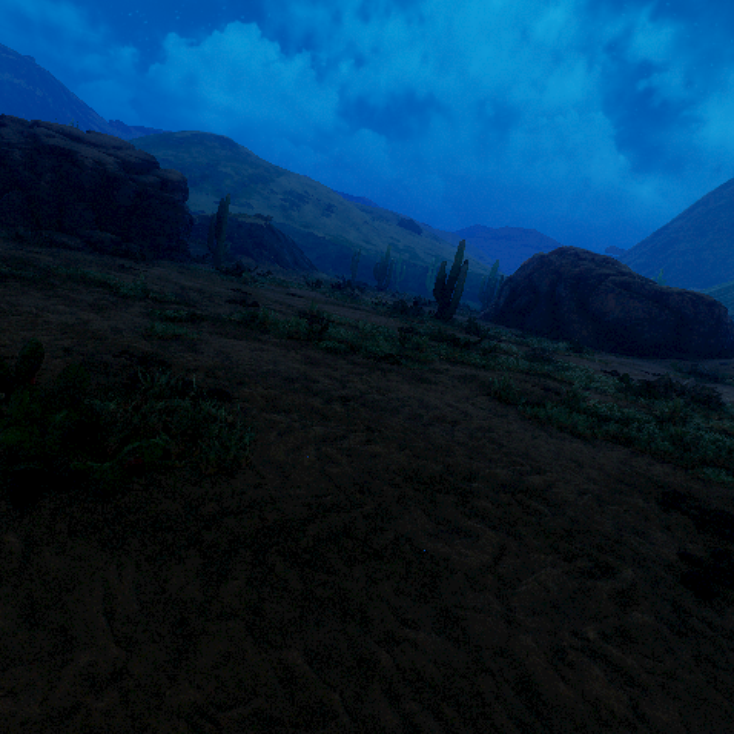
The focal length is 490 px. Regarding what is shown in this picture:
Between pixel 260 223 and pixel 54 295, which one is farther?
pixel 260 223

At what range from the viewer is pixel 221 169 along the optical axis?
72.3m

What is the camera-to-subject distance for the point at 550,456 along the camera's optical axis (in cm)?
459

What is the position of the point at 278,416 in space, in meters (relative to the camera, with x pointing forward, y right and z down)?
(3.96, -0.73, 0.41)

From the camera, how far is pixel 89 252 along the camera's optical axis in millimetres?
15434

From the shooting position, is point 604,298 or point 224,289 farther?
point 604,298

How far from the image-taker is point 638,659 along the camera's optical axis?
6.60 feet

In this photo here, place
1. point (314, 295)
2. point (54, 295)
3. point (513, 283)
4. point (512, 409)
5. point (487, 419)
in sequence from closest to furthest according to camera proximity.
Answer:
point (487, 419)
point (512, 409)
point (54, 295)
point (314, 295)
point (513, 283)

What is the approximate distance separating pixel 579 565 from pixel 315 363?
4.36 metres

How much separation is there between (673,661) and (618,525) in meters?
1.35

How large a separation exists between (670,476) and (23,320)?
6.92m

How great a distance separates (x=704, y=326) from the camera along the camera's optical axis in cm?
2165

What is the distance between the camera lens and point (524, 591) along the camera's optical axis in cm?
229

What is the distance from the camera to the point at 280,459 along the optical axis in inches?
125

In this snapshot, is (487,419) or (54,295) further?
(54,295)

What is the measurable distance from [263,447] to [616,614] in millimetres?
2193

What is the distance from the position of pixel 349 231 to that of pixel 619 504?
74854mm

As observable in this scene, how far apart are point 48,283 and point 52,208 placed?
37.7 feet

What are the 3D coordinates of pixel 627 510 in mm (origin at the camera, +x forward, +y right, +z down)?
(3668, 1895, 1051)

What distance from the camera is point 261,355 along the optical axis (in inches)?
244

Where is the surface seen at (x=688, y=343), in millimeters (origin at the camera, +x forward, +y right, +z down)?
(21671, 13661, -1007)

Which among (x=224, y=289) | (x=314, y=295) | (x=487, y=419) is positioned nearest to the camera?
(x=487, y=419)

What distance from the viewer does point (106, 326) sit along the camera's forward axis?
5944mm
